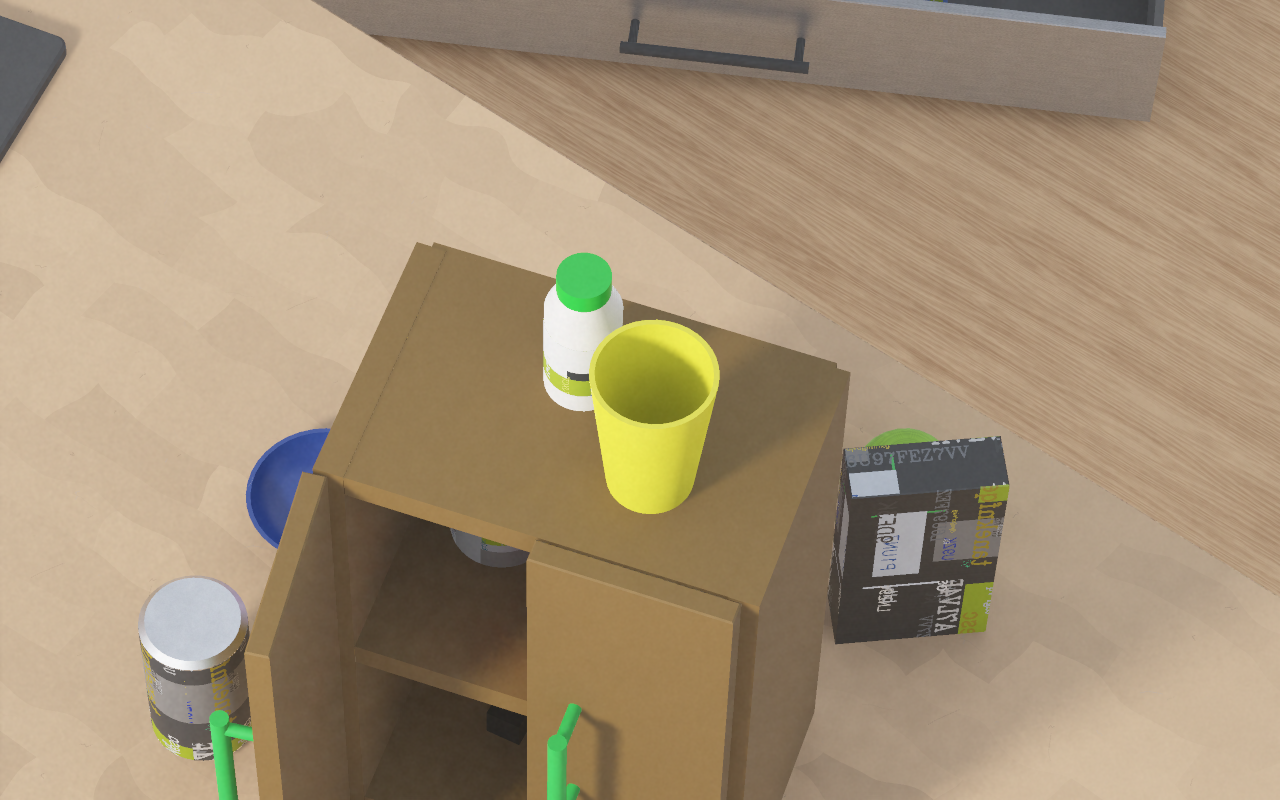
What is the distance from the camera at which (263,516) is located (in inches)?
114.64

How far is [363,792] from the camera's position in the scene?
2.792 meters

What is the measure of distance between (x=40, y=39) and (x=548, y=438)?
75.8cm

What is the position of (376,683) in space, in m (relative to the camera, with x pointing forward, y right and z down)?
(2.733, -0.158, 0.170)

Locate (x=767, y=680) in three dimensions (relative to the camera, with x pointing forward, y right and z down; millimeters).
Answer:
(2577, 72, 158)

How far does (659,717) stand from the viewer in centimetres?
255.5

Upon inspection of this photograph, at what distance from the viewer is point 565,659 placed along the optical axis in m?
2.538

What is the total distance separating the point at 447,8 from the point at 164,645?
1.443 m

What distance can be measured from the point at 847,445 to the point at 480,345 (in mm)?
486

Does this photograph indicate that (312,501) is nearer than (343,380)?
Yes

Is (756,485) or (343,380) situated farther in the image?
(343,380)

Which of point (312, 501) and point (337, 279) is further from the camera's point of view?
point (337, 279)

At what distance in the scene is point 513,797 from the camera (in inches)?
110.21

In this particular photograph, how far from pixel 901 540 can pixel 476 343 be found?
370 millimetres

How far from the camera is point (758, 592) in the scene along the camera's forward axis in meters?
2.453

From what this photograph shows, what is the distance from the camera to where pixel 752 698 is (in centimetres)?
253.5

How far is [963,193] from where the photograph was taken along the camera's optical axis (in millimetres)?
4069
